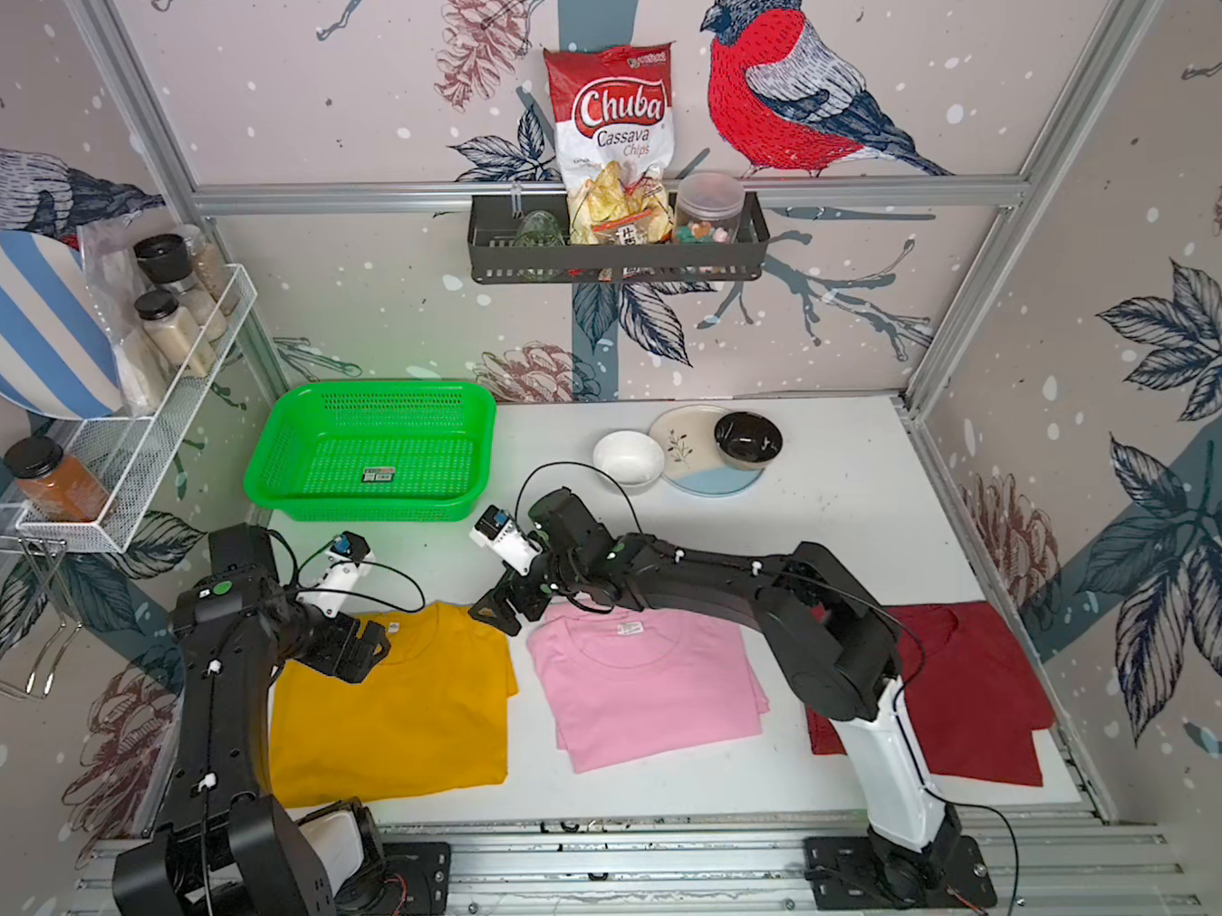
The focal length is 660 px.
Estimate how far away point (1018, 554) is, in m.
1.01
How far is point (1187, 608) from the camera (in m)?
0.74
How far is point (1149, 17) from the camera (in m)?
0.77
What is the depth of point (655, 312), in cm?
117.3
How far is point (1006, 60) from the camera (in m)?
0.84
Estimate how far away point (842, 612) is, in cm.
57.9
